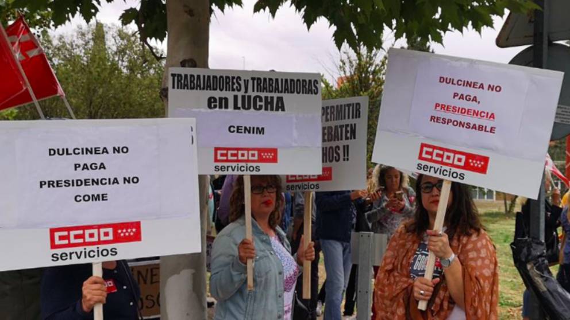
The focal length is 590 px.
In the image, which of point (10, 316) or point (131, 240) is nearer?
point (131, 240)

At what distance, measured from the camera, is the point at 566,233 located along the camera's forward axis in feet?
20.0

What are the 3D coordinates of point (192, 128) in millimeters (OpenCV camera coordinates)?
(-384, -131, 2467)

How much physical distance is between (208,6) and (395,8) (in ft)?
3.97

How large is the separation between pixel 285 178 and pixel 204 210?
56 centimetres

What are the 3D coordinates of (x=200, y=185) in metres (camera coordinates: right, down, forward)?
(-0.53, 0.16, 3.70)

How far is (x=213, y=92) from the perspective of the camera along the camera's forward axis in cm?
314

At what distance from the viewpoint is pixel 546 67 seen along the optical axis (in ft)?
13.2

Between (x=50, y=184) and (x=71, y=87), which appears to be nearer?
(x=50, y=184)

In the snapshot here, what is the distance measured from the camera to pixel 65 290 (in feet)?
8.66

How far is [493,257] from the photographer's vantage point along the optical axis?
292 centimetres

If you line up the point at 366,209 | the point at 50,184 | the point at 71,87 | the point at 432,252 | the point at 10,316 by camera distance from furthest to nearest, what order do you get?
1. the point at 71,87
2. the point at 366,209
3. the point at 10,316
4. the point at 432,252
5. the point at 50,184

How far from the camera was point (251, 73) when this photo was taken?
3230 millimetres

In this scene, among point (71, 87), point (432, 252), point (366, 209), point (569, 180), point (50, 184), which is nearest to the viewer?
point (50, 184)

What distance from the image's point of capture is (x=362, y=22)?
369 centimetres

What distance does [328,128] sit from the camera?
3.88 meters

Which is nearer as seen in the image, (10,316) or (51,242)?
(51,242)

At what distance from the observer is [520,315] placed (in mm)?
7277

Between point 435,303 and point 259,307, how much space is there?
915mm

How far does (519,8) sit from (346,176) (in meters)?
1.40

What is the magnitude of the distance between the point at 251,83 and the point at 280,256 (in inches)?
38.7

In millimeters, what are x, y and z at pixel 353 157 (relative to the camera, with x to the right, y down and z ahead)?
(435, -16, 3748)

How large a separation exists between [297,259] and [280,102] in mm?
1042
